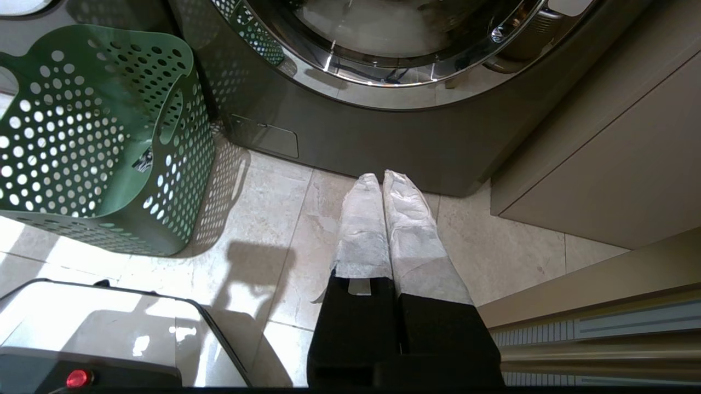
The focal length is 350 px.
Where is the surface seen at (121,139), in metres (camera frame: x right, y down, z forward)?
(-0.536, -0.133, 0.823)

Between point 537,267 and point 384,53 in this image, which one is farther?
point 537,267

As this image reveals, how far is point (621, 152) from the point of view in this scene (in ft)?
1.895

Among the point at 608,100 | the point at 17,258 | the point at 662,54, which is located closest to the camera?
the point at 662,54

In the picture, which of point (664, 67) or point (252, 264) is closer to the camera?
point (664, 67)

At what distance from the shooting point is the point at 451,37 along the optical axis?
0.498m

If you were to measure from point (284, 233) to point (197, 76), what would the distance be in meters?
0.368

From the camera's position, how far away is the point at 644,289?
26.9 centimetres

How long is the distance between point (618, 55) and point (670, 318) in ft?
1.356

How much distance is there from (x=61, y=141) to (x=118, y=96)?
0.161 metres

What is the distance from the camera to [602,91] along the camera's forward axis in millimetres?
532

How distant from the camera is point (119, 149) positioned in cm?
81.7

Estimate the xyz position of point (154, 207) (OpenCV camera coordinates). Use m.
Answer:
(-0.315, 0.016, 0.566)

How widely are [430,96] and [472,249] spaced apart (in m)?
0.419

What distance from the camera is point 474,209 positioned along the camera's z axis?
0.873 meters

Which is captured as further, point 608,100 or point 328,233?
point 328,233

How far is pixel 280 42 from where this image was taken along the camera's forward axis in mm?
534

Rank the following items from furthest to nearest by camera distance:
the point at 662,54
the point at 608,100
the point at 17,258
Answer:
the point at 17,258, the point at 608,100, the point at 662,54

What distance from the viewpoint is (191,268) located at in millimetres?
758

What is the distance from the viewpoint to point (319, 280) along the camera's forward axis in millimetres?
771

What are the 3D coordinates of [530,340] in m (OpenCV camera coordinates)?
(0.216, 0.173, 0.424)

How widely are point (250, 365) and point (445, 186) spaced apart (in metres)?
0.563

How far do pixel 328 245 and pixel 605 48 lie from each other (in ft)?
1.984
